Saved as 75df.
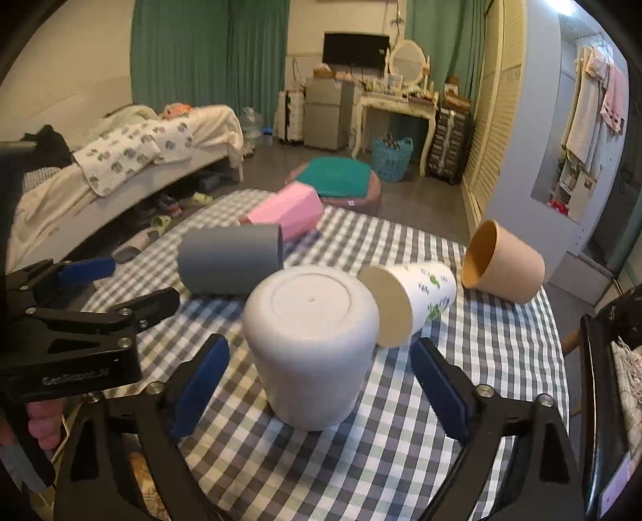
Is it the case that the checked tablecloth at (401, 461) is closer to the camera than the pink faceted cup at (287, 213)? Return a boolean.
true
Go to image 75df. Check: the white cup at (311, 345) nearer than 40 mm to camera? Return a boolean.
false
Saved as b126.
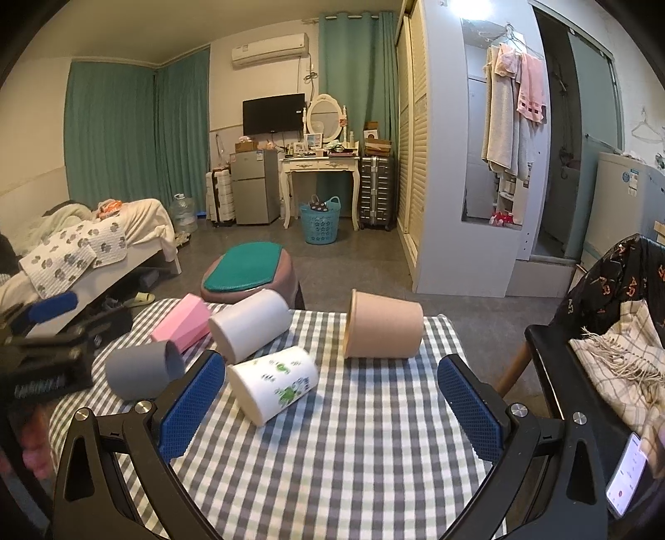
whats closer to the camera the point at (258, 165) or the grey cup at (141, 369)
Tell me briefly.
The grey cup at (141, 369) is the nearer one.
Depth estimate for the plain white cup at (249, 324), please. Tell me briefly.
Looks like 308 mm.
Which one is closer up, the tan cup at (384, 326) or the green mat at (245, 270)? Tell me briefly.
I'd say the tan cup.
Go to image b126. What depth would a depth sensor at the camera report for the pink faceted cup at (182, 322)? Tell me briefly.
About 316 mm.
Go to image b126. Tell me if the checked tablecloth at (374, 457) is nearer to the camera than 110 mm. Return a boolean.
false
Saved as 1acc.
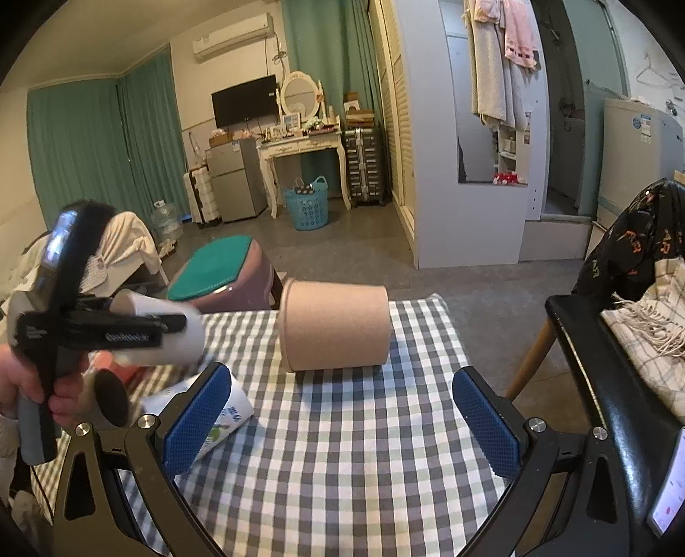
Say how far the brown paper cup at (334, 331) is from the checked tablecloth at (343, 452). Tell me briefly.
Just about 98 mm.
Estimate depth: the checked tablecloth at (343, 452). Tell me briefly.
174 mm, roughly.
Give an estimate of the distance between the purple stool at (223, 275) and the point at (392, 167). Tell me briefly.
Somewhere around 1932 mm.
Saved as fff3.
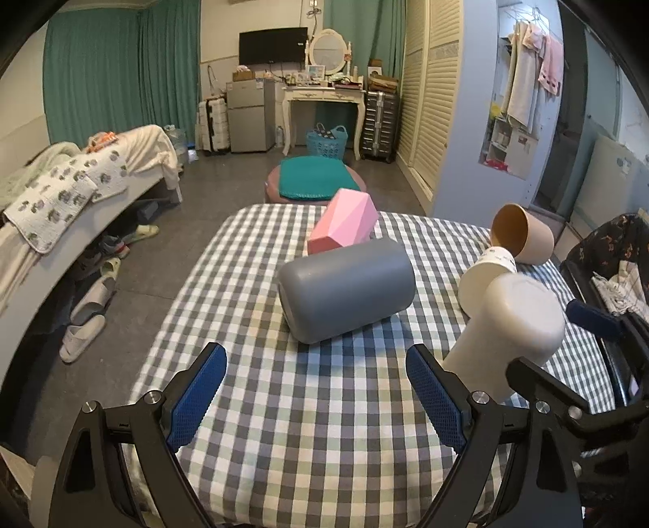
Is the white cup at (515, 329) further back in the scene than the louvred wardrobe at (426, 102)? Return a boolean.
false
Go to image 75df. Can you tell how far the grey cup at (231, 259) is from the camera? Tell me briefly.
It's roughly 207 mm from the lens.
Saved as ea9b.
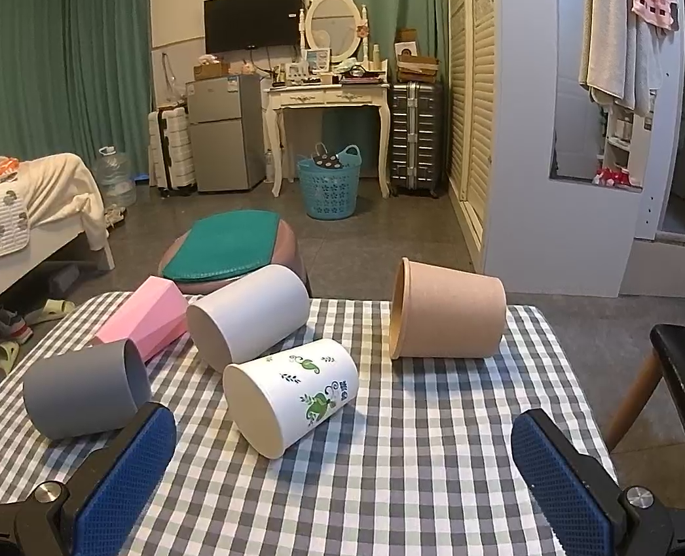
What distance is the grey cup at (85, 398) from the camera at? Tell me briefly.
Roughly 247 mm from the viewpoint.
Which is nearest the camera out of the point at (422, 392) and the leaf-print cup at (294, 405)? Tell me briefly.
the leaf-print cup at (294, 405)
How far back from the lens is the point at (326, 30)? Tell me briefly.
Depth: 2336 mm.
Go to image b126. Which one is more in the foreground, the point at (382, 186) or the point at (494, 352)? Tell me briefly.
That would be the point at (494, 352).
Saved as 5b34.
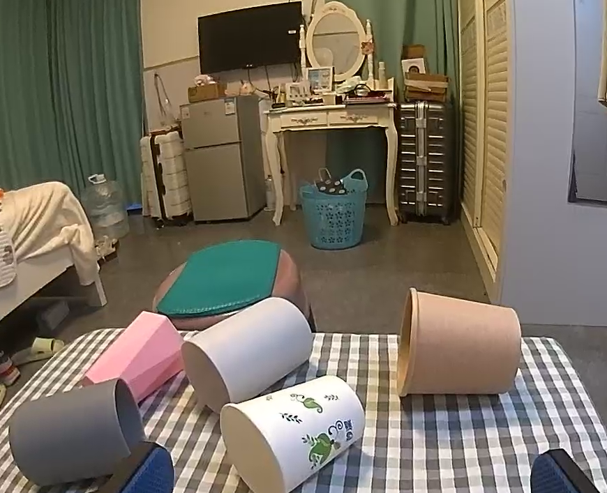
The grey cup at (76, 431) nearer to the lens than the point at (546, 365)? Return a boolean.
true
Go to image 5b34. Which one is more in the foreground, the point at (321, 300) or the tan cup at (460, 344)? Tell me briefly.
The tan cup at (460, 344).
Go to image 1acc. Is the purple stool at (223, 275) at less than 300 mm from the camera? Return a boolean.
false
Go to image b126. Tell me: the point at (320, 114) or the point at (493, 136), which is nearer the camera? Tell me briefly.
Looks like the point at (493, 136).
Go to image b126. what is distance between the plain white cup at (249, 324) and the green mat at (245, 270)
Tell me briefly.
384 mm or so.
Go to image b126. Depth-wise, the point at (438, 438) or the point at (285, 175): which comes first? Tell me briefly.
The point at (438, 438) is closest.
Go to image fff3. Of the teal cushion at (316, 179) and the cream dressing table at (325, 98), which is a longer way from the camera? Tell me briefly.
The cream dressing table lies farther out.
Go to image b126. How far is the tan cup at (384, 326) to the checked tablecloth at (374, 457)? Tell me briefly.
Roughly 144 mm in a straight line.
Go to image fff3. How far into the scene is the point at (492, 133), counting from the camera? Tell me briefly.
It's 923 mm away.
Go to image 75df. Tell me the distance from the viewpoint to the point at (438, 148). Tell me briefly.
1882 mm, roughly.
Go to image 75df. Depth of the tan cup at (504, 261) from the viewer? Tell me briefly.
Somewhere near 209 mm.
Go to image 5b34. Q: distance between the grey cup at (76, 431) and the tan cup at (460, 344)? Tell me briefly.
About 285 mm, straight-line.
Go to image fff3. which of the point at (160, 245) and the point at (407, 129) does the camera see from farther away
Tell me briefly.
It's the point at (407, 129).
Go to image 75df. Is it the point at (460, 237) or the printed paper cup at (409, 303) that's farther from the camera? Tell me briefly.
The point at (460, 237), by depth.
